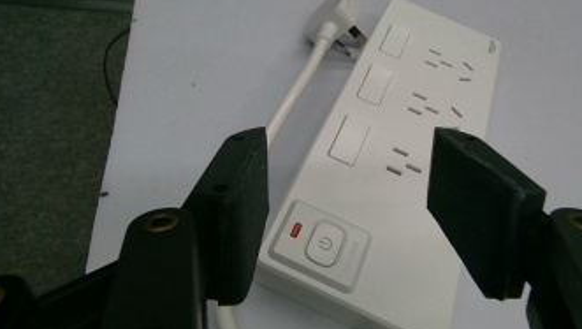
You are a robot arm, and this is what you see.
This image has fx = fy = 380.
Measured from the camera, the closer of the strip @ <417, 109> and the power button @ <324, 243> is the power button.
Measured from the camera, the closer of the spot at pixel <547, 252> and the spot at pixel <407, 32> is the spot at pixel <547, 252>.
Measured from the camera, the closer of the spot at pixel <181, 14> and the spot at pixel <545, 296> is the spot at pixel <545, 296>.
Measured from the camera, the closer of the spot at pixel <324, 101> and the spot at pixel <477, 321> is the spot at pixel <477, 321>.
From where the picture was taken, the spot at pixel <289, 153> is about 21 centimetres away.
The segment joining the spot at pixel <545, 296> and the power button @ <324, 243> has a length of 10 centimetres.
